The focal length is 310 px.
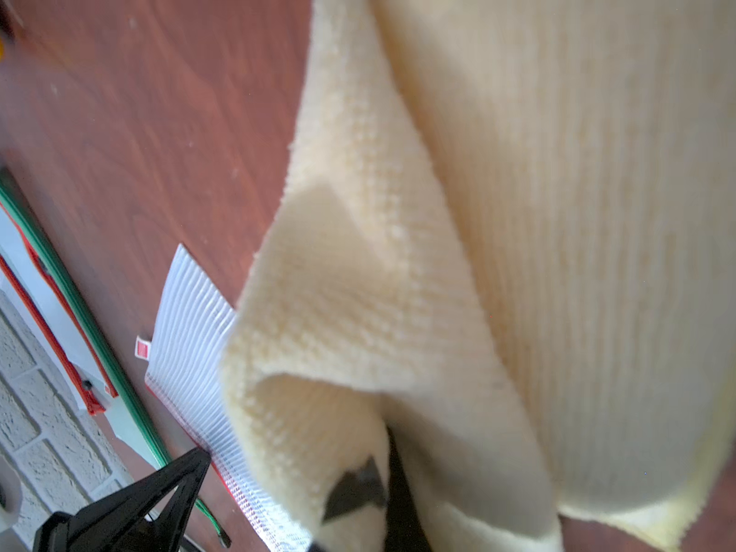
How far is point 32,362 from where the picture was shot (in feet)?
2.00

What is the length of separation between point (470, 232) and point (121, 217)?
188 mm

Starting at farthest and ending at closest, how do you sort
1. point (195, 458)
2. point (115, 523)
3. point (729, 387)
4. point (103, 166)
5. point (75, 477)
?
1. point (75, 477)
2. point (195, 458)
3. point (115, 523)
4. point (103, 166)
5. point (729, 387)

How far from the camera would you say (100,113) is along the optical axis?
137 mm

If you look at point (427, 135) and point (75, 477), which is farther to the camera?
point (75, 477)

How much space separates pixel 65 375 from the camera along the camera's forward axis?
21.52 inches

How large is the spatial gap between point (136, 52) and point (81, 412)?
0.80 metres

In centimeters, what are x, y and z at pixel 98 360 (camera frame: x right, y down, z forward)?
(-27.3, 8.0, 32.2)

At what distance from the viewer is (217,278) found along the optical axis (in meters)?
0.14

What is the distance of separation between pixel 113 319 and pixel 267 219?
229 mm

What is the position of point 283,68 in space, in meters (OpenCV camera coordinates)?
(-0.021, -0.049, 0.078)

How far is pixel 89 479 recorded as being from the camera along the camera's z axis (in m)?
0.64

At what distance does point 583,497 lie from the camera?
72mm

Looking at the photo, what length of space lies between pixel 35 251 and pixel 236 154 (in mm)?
301

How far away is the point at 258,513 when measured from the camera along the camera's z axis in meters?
0.24

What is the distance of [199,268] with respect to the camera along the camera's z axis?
0.14 m

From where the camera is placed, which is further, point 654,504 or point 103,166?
point 103,166

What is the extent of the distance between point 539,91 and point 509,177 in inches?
0.49

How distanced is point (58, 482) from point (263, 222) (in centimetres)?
84.2

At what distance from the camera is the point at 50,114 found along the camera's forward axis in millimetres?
165

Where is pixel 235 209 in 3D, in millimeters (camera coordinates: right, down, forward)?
(-47, -22, 112)

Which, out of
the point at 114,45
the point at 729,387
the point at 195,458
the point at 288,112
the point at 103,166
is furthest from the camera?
the point at 195,458

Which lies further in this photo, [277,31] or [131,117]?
[131,117]
